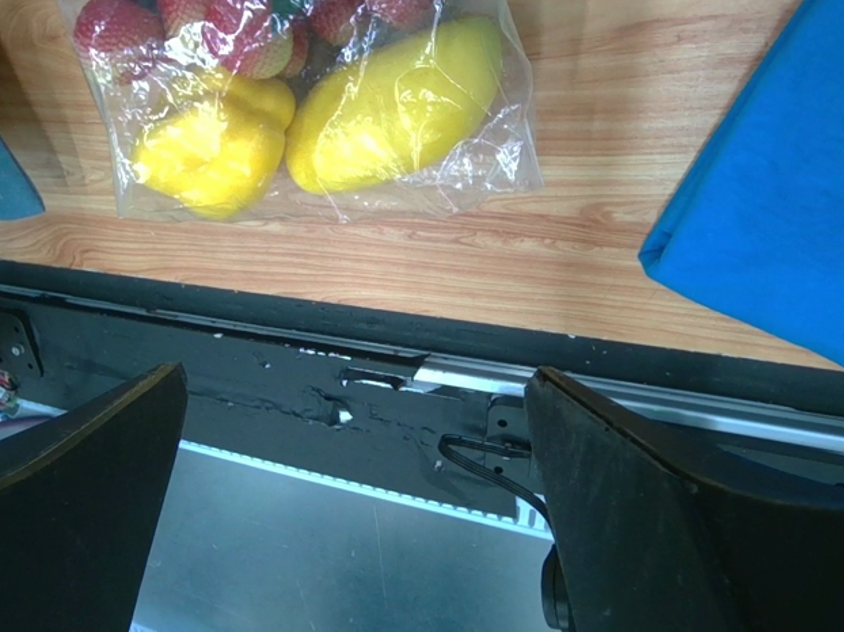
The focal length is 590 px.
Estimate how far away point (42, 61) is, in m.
0.391
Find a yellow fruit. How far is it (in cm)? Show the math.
Pixel: (391, 110)
Edge pixels: (286, 156), (499, 68)
Span in pixels = √((499 − 286)² + (156 − 68)²) = 230 px
Real span ≈ 10.6 cm
Depth = focal length × real span ÷ span in pixels = 590 × 10.6 ÷ 230 = 27.2 cm
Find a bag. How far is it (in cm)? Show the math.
Pixel: (307, 96)
Edge pixels: (97, 101), (529, 101)
Span in pixels = 529 − 97 = 432 px
Real span ≈ 19.7 cm
Depth = focal length × real span ÷ span in pixels = 590 × 19.7 ÷ 432 = 26.9 cm
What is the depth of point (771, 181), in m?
0.252
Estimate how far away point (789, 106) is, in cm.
23.8
